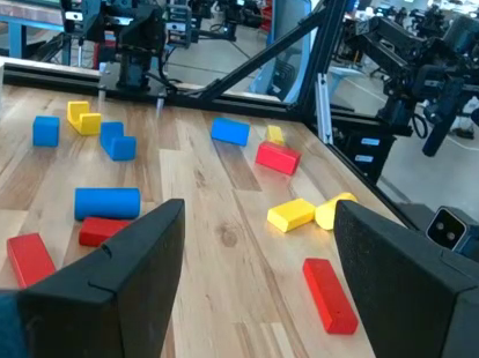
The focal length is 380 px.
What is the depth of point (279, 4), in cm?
236.0
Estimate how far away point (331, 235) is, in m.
0.441
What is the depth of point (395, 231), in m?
0.084
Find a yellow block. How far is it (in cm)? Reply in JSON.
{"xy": [293, 214], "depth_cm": 43.7}
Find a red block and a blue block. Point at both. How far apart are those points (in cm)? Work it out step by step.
Red block: at (339, 318), depth ~ 30.5 cm
Blue block: at (228, 131), depth ~ 63.6 cm
Gap across the image ~ 19.7 cm
Depth gap = 63.6 - 30.5 = 33.1 cm
Total distance = sqrt(gap across the image**2 + depth gap**2) = sqrt(19.7**2 + 33.1**2) = 38.5 cm
